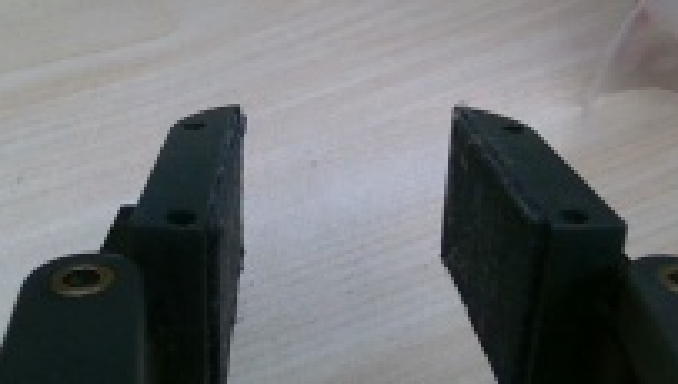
Can you tell how far the surface at (202, 352) is from the camera? Report lengths in centimetres.
Seen from the camera, the surface at (202, 352) lies at a depth of 8.2 centimetres.
How much distance separates the camera from the surface at (429, 285)? Report lengths in centimetres.
Along the camera's viewing axis, the surface at (429, 285) is 15.6 centimetres out.
What depth would a depth sensor at the camera report for the surface at (48, 195)? Report lengths in centimetres.
From where the picture was taken, the surface at (48, 195) is about 15.5 centimetres away.
Let me check the distance from the surface at (495, 15) to the surface at (48, 195). Report lengths in centimetres.
Taking depth into account, the surface at (495, 15) and the surface at (48, 195) are 12.5 centimetres apart.
Depth estimate for the surface at (495, 15), please. Report lengths in centimetres.
From the lens, the surface at (495, 15) is about 20.0 centimetres away.
